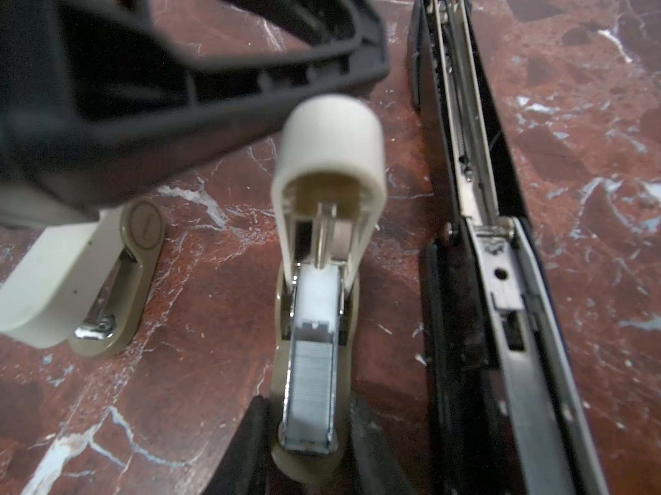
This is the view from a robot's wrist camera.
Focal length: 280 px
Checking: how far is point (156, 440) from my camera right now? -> 98 mm
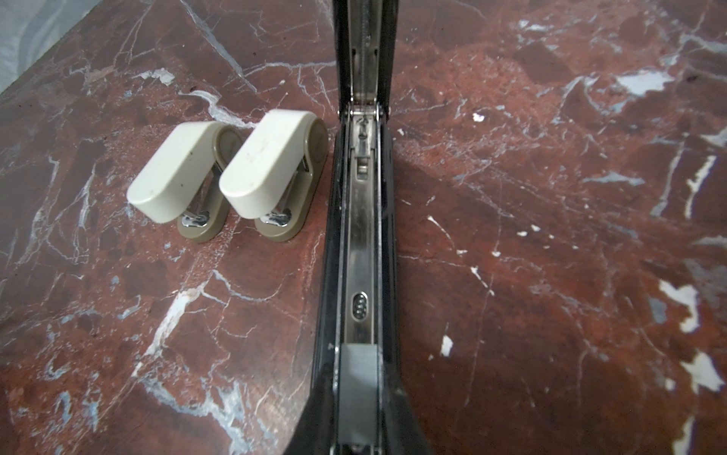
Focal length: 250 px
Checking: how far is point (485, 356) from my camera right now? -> 102 mm
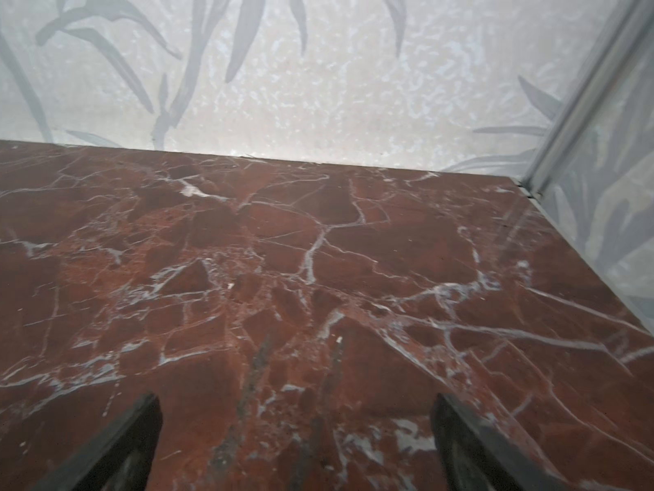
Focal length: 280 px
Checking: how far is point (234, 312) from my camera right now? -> 216 mm
